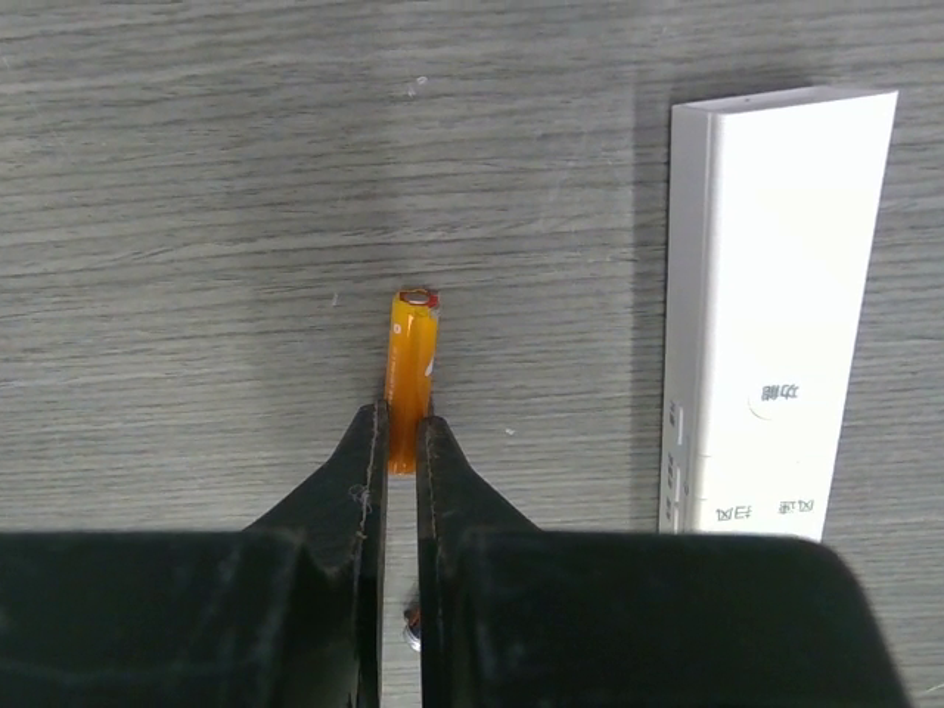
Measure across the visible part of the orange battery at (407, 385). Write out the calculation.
Actual span ≈ 4.2 cm
Edge pixels: (400, 474), (416, 289)
Apparent span = sqrt((416 - 400)^2 + (474 - 289)^2) = 186 px
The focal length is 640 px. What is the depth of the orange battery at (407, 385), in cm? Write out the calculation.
Depth = focal length * actual span / apparent span = 640 * 4.2 / 186 = 14.5 cm
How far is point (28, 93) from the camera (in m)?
0.126
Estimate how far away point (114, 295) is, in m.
0.144
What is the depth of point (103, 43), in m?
0.122
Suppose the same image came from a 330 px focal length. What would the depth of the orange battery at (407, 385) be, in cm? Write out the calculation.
Depth = focal length * actual span / apparent span = 330 * 4.2 / 186 = 7.5 cm
